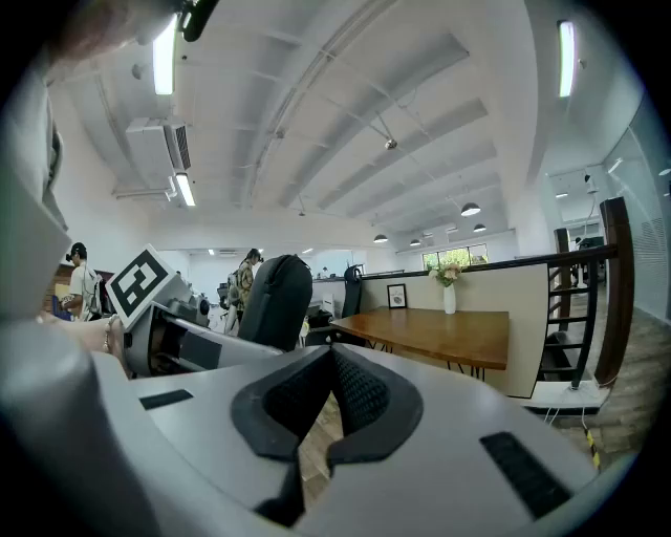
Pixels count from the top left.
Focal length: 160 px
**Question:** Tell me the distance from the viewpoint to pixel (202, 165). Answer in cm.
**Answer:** 230.2

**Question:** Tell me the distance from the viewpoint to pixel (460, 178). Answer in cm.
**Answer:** 343.3

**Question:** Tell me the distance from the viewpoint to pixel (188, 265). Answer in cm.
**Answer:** 404.0

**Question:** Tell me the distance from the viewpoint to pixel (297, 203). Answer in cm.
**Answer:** 480.0

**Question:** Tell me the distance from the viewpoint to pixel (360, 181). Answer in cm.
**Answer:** 402.9

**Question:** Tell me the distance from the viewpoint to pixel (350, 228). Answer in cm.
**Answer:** 590.3

